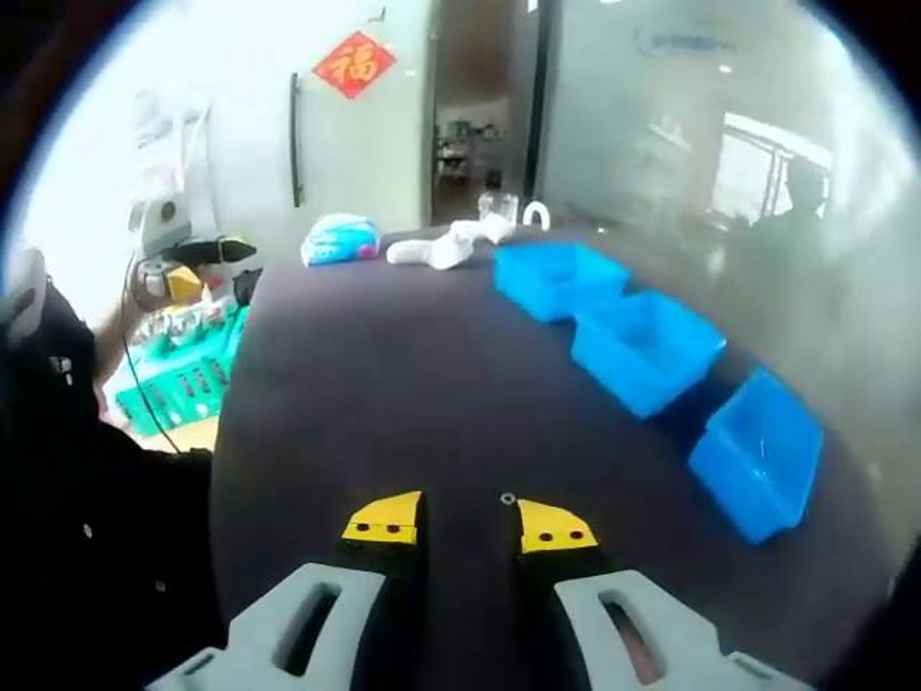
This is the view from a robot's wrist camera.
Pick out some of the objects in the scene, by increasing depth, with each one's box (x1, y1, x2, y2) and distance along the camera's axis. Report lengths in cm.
1. blue plastic bin: [571, 291, 725, 419], 32.9 cm
2. blue plastic bin: [495, 243, 630, 322], 38.8 cm
3. white plastic object: [426, 232, 473, 271], 45.2 cm
4. blue white plastic package: [301, 213, 380, 266], 45.7 cm
5. white plastic object: [386, 240, 432, 265], 45.9 cm
6. white plastic object: [479, 213, 515, 245], 56.2 cm
7. white plastic object: [449, 220, 485, 240], 57.2 cm
8. white plastic object: [521, 200, 551, 232], 74.6 cm

